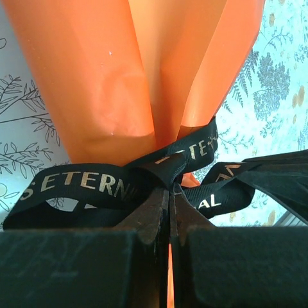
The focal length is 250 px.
### Tell me the sideways distance I'd have to cover to line up with the ribbon at (x=86, y=183).
From here, 3.9 centimeters left.

